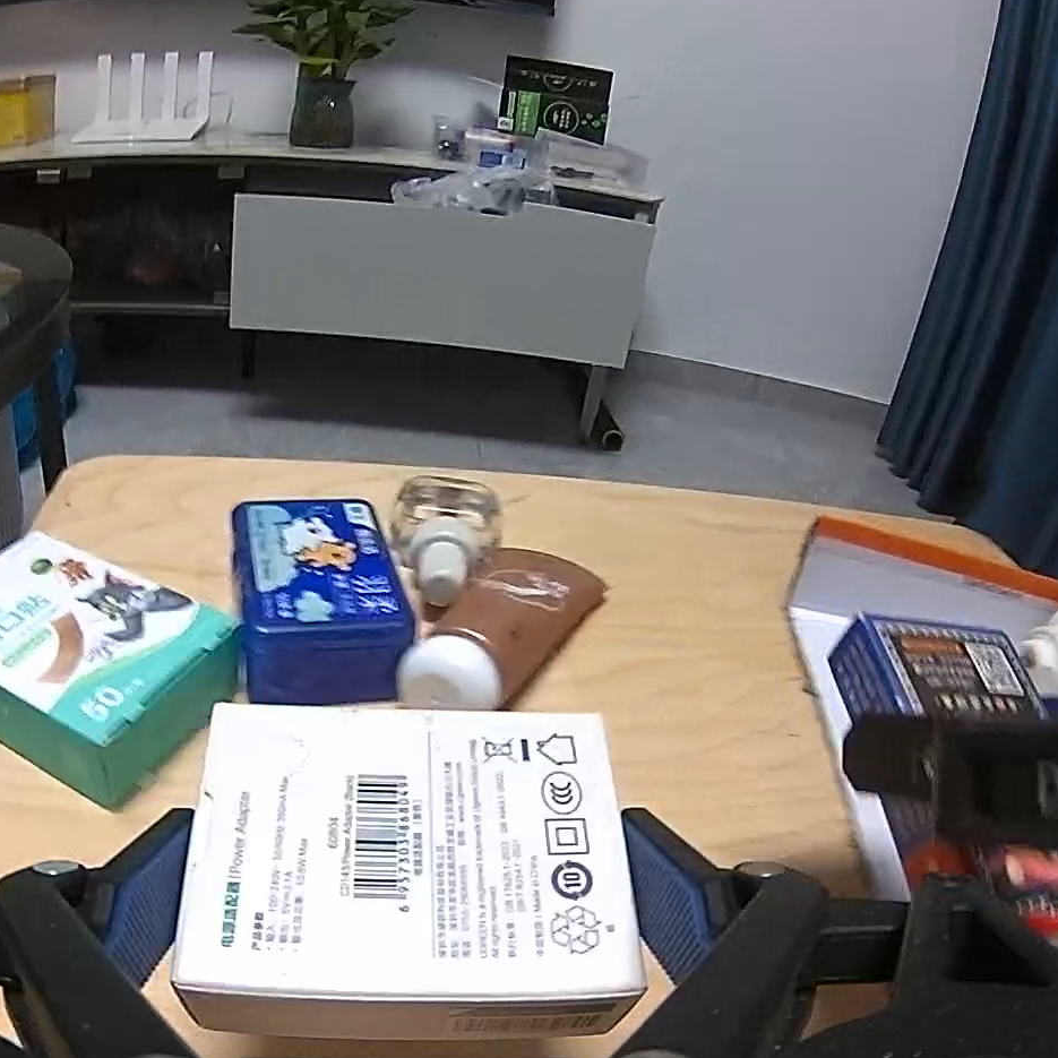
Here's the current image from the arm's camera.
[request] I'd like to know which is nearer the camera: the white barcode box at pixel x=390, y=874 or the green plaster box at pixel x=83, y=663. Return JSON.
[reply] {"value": "white barcode box"}
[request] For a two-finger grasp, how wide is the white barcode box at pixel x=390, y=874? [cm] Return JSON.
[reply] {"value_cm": 7.1}
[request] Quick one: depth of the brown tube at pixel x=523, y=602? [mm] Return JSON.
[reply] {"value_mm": 303}
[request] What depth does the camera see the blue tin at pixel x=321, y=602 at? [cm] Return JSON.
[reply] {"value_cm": 27.8}
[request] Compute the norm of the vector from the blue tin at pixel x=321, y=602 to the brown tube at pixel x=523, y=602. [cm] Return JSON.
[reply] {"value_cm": 7.4}
